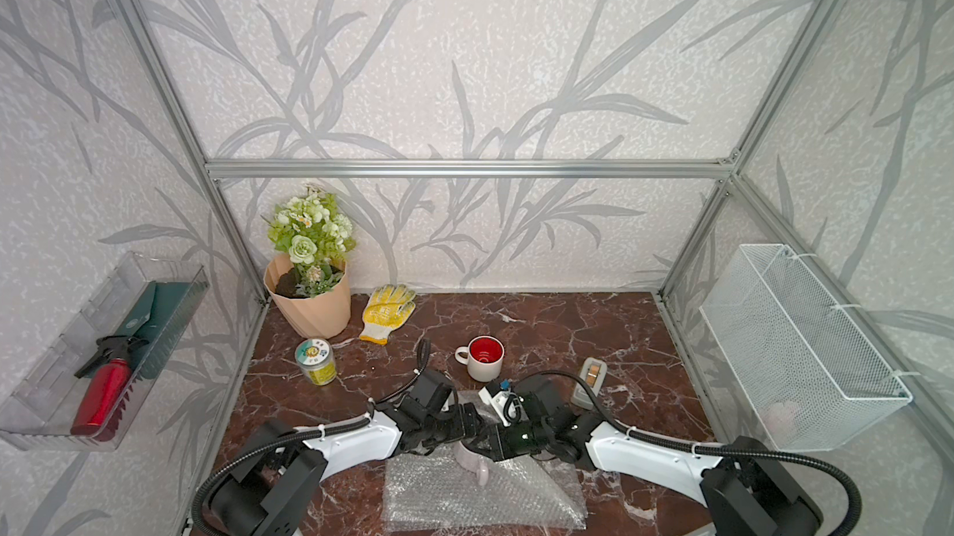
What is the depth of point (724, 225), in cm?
103.4
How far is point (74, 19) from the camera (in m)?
0.648
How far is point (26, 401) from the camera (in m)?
0.575
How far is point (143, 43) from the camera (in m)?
0.752
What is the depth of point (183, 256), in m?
0.922
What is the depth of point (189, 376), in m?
0.938
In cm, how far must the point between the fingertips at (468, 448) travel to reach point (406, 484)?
15.2
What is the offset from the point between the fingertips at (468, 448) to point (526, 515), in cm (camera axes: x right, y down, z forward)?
11.3, 12.8, -0.8
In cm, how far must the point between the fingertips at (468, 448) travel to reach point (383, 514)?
21.2
